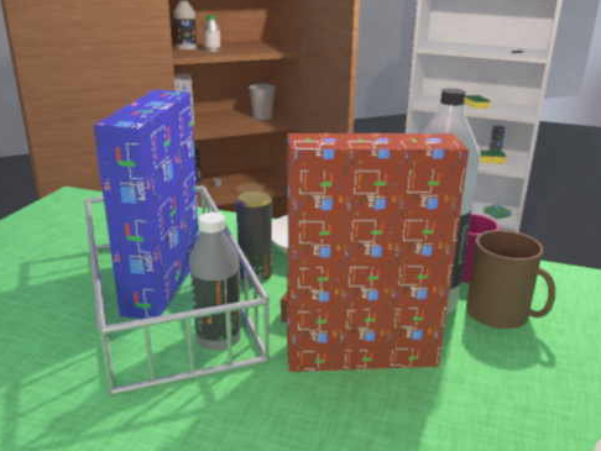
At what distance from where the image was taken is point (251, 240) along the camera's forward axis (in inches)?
35.73

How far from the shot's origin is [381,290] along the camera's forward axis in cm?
70.8

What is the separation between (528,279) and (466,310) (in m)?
0.107

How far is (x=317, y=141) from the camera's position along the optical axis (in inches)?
25.84

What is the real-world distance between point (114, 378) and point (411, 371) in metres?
0.361

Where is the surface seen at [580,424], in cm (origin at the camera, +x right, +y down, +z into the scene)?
(31.3, 22.2, 67.2)

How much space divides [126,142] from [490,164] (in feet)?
6.898

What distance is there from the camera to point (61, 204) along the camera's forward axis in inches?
47.54

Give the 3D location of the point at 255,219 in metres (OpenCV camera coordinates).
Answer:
(-0.065, -0.009, 0.893)

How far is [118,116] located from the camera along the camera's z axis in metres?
0.774

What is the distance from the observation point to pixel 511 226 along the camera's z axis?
8.443ft

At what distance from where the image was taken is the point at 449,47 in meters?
2.474

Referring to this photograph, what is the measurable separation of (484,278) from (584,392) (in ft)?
0.617

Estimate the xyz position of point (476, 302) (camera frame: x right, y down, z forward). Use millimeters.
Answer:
(247, 107, 847)

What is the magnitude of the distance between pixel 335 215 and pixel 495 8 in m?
2.159

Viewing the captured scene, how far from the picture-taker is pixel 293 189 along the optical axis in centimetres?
64.8

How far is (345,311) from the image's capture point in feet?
2.354
